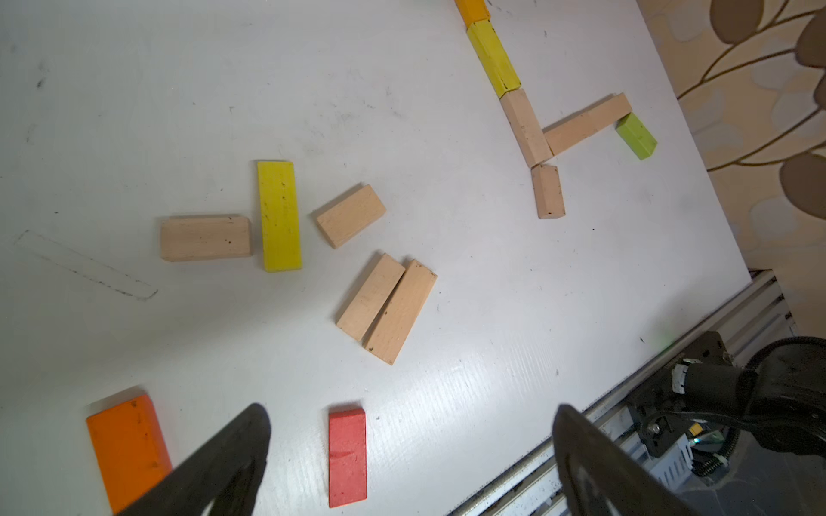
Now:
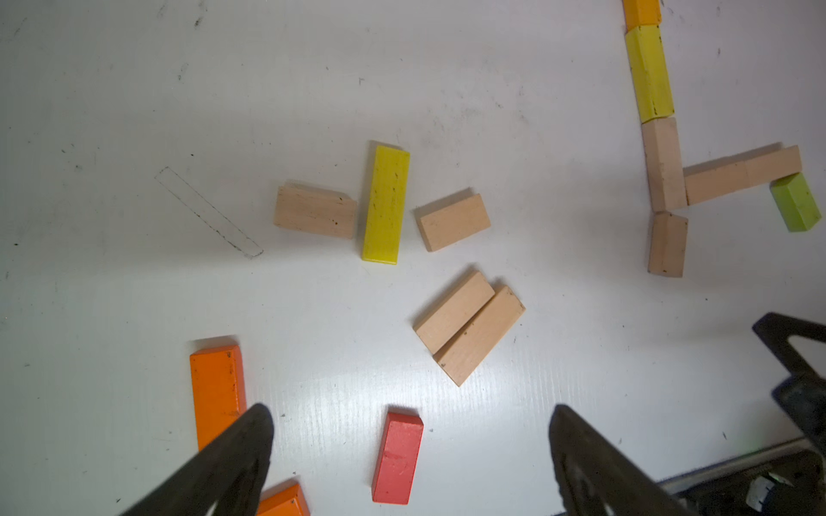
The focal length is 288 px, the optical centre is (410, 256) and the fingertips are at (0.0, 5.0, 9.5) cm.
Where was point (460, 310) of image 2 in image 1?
[376, 294]
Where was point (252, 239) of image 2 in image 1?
[142, 280]
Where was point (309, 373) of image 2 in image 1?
[234, 399]
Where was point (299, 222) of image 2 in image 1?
[189, 249]
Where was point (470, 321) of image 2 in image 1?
[388, 301]
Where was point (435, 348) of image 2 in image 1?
[359, 336]
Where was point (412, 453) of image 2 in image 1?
[360, 444]
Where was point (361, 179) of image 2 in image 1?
[250, 196]
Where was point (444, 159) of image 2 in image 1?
[330, 162]
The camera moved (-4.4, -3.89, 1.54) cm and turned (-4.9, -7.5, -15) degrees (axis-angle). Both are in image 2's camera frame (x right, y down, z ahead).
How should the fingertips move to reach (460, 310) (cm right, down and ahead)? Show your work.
Match in image 1: (376, 294)
Lens distortion: small
With the camera's turn undone = (376, 294) rotated by (4.9, 7.5, 15) degrees = (408, 264)
Parallax in x = 408 − 460 = -52 px
Pixels from centre = 408 − 410 = -2 px
Depth = (focal length × move right − pixels from centre × move ahead) ÷ parallax = (288 × (-4.4) − (-2) × 1.54) ÷ (-52) = (-1267.2 − (-3.08)) ÷ (-52) = -1264.12 ÷ (-52) = 24.3 cm
Right of the camera ≈ 4.2 cm
Down from the camera ≈ 4.3 cm
From the fingertips = (right, down, depth) − fingertips = (4.2, 4.3, 24.3) − (0.0, 5.0, 9.5) = (4.2, -0.7, 14.8) cm
Is that point where the fingertips would close? no
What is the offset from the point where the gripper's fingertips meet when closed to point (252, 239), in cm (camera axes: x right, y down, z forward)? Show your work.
Match in image 1: (142, 280)
Lens distortion: small
With the camera's turn undone = (142, 280) rotated by (4.9, 7.5, 15) degrees = (209, 196)
Parallax in x = 209 − 252 = -43 px
Pixels from centre = 209 − 410 = -201 px
Depth = (focal length × move right − pixels from centre × move ahead) ÷ parallax = (288 × (-4.4) − (-201) × 1.54) ÷ (-43) = (-1267.2 − (-309.54)) ÷ (-43) = -957.66 ÷ (-43) = 22.3 cm
Right of the camera = (x − centre x) × depth ÷ focal length = (252 − 410) × 22.3 ÷ 288 = -12.2 cm
Down from the camera = (y − centre y) × depth ÷ focal length = (239 − 256) × 22.3 ÷ 288 = -1.3 cm
From the fingertips = (right, down, depth) − fingertips = (-12.2, -1.3, 22.3) − (0.0, 5.0, 9.5) = (-12.2, -6.3, 12.8) cm
Is that point where the fingertips would close? no
